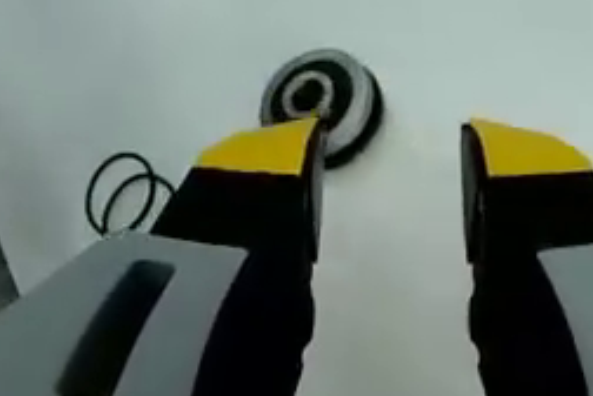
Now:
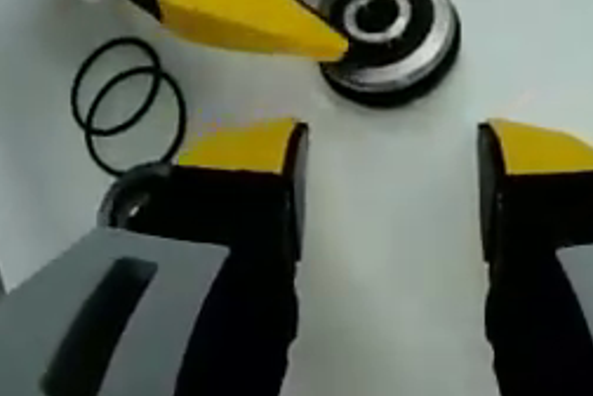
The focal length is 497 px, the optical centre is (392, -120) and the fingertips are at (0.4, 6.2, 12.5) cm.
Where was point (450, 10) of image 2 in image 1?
[368, 78]
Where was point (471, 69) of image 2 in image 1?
[398, 122]
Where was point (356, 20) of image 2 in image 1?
[292, 101]
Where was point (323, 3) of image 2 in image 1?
[266, 95]
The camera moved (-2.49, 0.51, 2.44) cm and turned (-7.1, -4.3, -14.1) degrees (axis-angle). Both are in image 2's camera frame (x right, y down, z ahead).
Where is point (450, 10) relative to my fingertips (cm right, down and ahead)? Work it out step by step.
Match in image 1: (368, 78)
Lens distortion: small
With the camera's turn undone = (368, 78) rotated by (7.1, 4.3, 14.1) degrees = (367, 3)
Disparity in x = 367 - 450 = -83 px
Pixels from centre = 367 - 392 = -25 px
Depth = (focal length * move right - pixels from centre * move ahead) / disparity = (497 * (-2.49) - (-25) * 2.44) / (-83) = (-1237.53 - (-61)) / (-83) = -1176.53 / (-83) = 14.2 cm
Right of the camera = (x - centre x) * depth / focal length = (450 - 392) * 14.2 / 497 = 1.7 cm
Down from the camera = (y - centre y) * depth / focal length = (10 - (-120)) * 14.2 / 497 = 3.7 cm
From the fingertips = (right, down, depth) - fingertips = (1.7, 3.7, 14.2) - (0.4, 6.2, 12.5) = (1.3, -2.5, 1.7) cm
Between the fingers? no
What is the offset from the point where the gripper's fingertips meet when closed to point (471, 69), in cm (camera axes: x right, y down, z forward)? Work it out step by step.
Match in image 1: (398, 122)
Lens distortion: too large to triangulate
Estimated depth ≈ 13.7 cm
Right of the camera ≈ 2.3 cm
Down from the camera ≈ 5.5 cm
From the fingertips = (right, down, depth) - fingertips = (2.3, 5.5, 13.7) - (0.4, 6.2, 12.5) = (1.9, -0.7, 1.2) cm
Between the fingers? maybe
